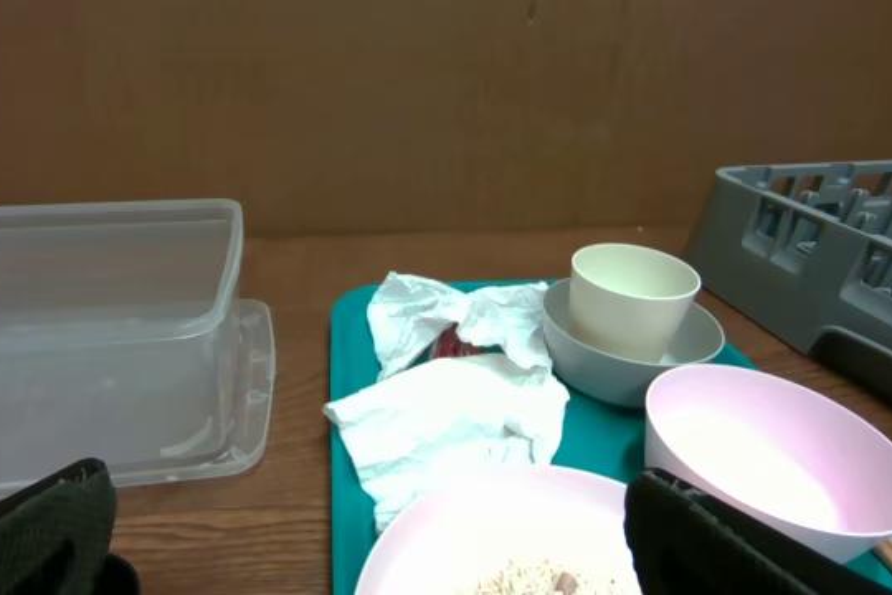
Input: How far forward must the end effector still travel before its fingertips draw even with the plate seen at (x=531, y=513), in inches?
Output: That'd be 5.2 in.
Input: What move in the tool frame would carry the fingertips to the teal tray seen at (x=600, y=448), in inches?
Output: You'd move 5.6 in right, 6.2 in down and 7.4 in forward.
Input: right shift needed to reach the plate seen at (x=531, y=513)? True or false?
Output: True.
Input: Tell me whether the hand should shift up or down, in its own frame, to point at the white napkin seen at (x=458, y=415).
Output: The gripper should go down.
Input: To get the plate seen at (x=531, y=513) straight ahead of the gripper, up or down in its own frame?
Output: For pointing at the plate seen at (x=531, y=513), the required vertical shift in the tool frame is down.
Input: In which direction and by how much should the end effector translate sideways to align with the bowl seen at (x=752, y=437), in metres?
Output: 0.229 m right or so.
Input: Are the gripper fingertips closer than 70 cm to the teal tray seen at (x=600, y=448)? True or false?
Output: True.
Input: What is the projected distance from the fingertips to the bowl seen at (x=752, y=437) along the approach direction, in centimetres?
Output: Around 18.2 cm to go.
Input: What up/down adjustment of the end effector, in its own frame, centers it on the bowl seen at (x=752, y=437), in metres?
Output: The up/down move of the end effector in its own frame that lines it up with the bowl seen at (x=752, y=437) is 0.144 m down.
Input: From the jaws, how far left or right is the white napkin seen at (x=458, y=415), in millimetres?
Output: 53 mm right.
